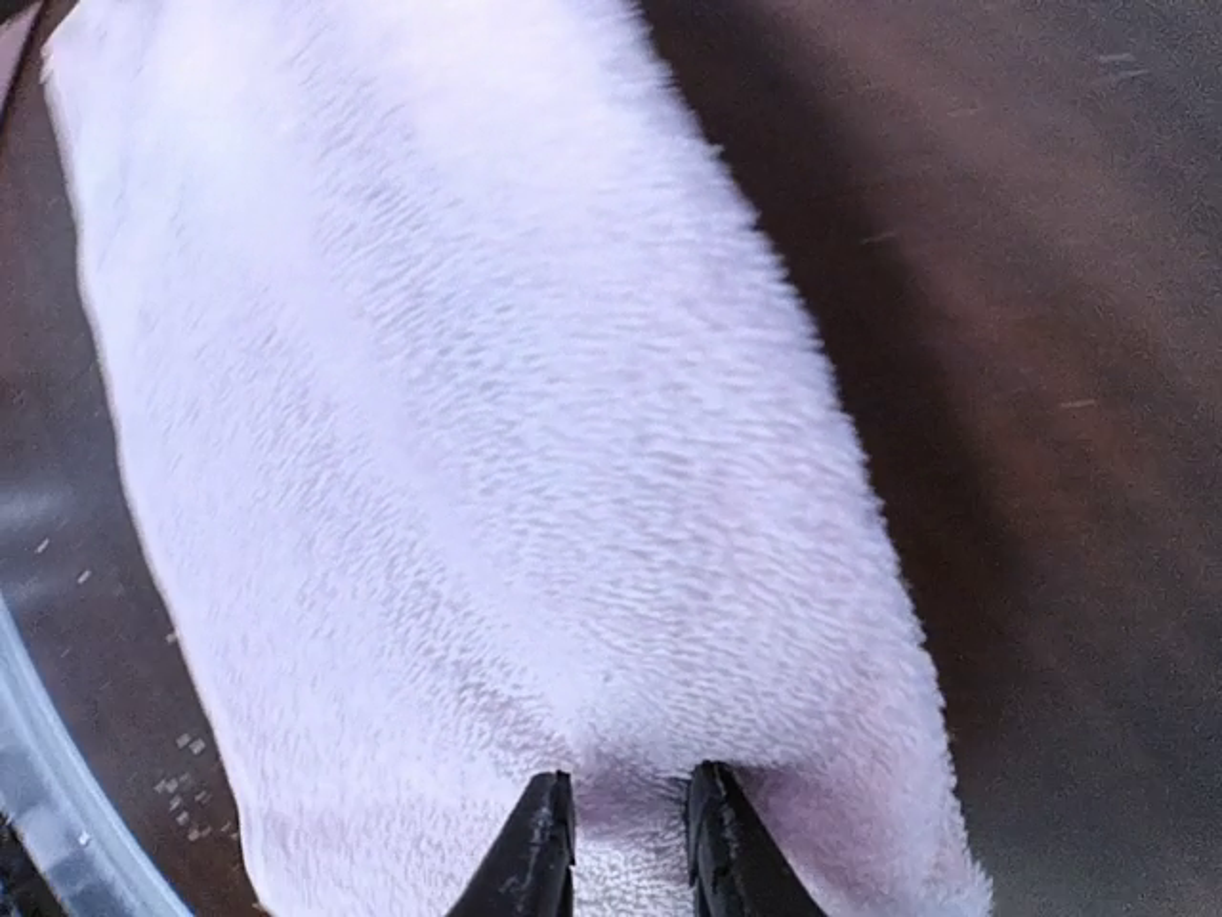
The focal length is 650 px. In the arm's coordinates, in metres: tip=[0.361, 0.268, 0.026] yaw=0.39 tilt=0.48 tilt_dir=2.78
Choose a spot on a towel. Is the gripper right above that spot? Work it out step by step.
Towel: at (503, 501)
Spot straight below the gripper: (631, 801)
Error right in the image ≈ -0.019 m
Error up in the image ≈ 0.048 m
Image right, in the arm's axes = (cos(yaw), sin(yaw)) = (cos(0.39), sin(0.39)) = (0.925, 0.380)
Image up, in the arm's axes = (-sin(yaw), cos(yaw)) = (-0.380, 0.925)
Move = error right · image right + error up · image up = -0.019 · (0.925, 0.380) + 0.048 · (-0.380, 0.925) = (-0.036, 0.037) m
Target = tip + move = (0.361, 0.268) + (-0.036, 0.037) = (0.325, 0.305) m
Length of the move = √((-0.036)² + 0.037²) = 0.052 m
Lined up (within 0.02 m)? 0.052 ≥ 0.02, so no
